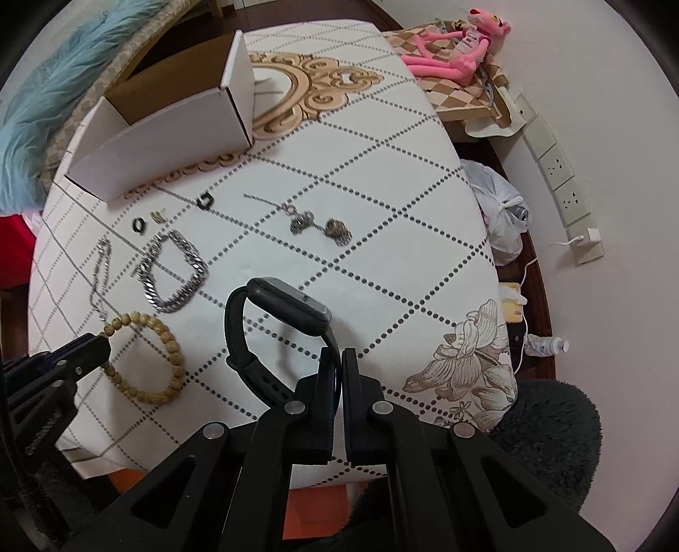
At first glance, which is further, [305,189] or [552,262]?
[552,262]

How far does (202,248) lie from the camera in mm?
176

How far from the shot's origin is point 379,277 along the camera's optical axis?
0.17m

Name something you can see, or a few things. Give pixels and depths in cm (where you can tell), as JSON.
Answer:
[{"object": "white box", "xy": [169, 140], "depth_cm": 15.2}, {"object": "black watch", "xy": [276, 322]}]

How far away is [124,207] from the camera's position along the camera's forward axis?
0.19 metres

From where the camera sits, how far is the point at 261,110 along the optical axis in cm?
20.2

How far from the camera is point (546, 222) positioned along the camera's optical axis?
48.3 centimetres

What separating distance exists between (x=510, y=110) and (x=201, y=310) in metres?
0.77

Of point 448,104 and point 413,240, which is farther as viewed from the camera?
point 448,104

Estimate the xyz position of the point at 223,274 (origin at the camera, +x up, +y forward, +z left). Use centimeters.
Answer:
(1.0, 17.2, 8.1)

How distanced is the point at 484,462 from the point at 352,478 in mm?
126

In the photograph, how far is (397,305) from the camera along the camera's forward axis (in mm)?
168

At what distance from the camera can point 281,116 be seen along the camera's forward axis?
200 mm

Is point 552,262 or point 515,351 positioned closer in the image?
point 552,262

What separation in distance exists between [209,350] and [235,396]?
1.44 inches

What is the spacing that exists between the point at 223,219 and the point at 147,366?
132mm

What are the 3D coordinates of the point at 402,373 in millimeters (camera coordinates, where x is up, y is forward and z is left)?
(-54, 160, -42)

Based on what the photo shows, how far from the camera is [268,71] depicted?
217 mm
